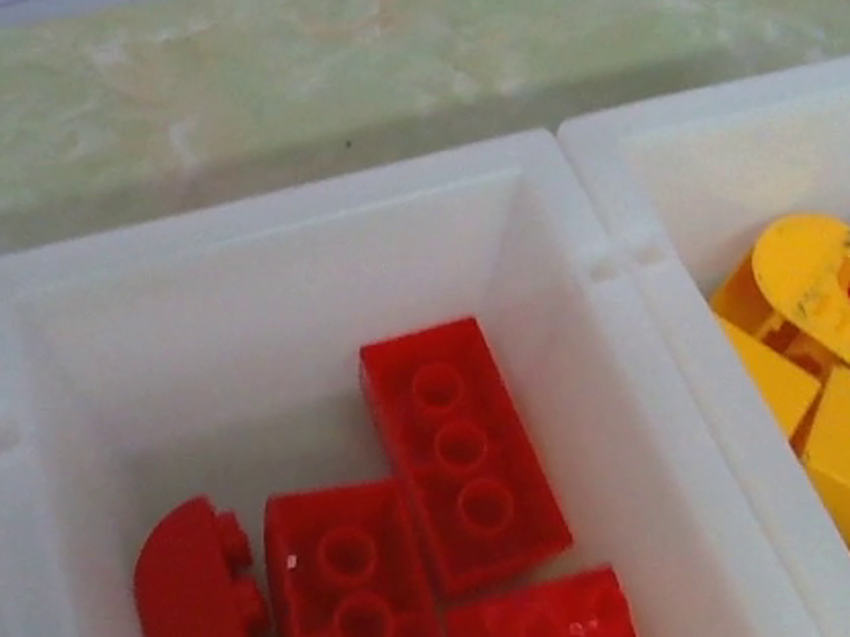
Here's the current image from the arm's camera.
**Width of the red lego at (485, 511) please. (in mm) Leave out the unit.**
32

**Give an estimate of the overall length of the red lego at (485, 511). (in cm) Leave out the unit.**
6.4

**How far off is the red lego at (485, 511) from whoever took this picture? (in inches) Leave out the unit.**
7.4

